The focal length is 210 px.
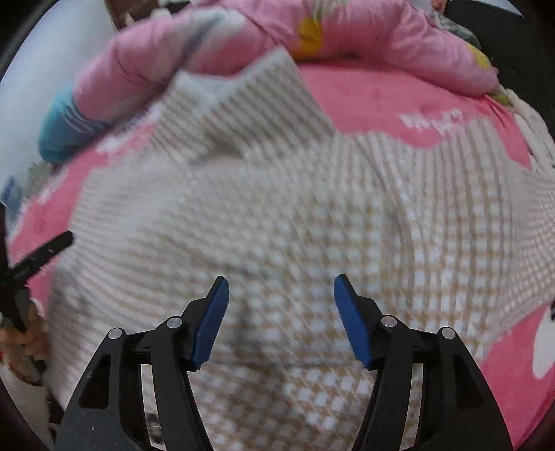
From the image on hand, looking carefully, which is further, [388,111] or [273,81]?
[388,111]

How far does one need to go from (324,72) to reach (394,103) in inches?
6.63

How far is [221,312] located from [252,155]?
0.466 feet

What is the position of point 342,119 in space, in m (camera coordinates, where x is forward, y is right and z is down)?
(0.231, 0.074, -0.134)

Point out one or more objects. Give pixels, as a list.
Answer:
- coat (278,215)

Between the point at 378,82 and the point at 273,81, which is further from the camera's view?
the point at 378,82

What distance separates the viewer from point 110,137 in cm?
39.4

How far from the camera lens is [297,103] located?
159 millimetres

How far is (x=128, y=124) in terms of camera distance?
40.1 centimetres

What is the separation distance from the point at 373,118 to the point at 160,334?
0.29 metres

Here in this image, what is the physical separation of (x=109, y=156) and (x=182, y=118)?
0.28 metres

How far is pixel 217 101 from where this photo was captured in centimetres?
18.0

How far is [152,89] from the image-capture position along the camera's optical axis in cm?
40.8

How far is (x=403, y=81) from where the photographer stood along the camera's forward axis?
289 mm

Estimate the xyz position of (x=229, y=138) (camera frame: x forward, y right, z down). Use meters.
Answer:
(0.187, -0.051, -0.086)

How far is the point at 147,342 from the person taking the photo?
0.197ft

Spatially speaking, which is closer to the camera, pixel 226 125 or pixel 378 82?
pixel 226 125

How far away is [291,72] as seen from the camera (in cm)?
14.8
